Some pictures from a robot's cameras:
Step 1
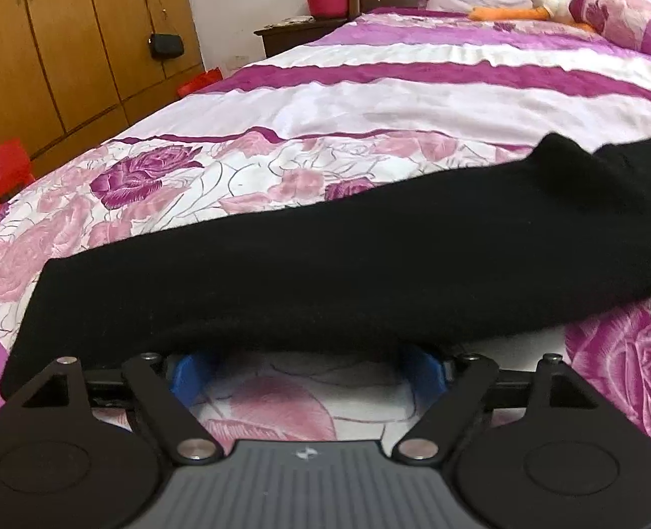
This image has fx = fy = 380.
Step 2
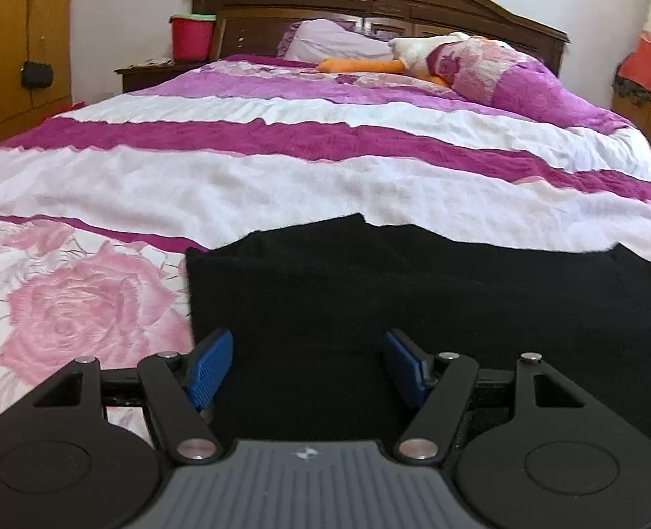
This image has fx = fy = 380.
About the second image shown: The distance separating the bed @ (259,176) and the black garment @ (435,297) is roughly 20.6 cm.
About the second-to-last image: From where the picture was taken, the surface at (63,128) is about 134.3 cm away.
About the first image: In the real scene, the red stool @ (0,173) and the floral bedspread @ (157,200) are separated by 130.4 cm, point to point.
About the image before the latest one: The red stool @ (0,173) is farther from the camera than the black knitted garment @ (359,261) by 80.4 cm.
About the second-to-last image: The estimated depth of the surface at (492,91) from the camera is 36.5 cm.
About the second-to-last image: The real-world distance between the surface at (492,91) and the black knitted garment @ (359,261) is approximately 33.2 cm.
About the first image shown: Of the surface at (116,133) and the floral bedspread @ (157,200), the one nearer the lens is the floral bedspread @ (157,200).
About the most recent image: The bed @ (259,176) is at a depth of 33.5 cm.
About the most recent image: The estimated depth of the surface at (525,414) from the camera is 6.7 cm.
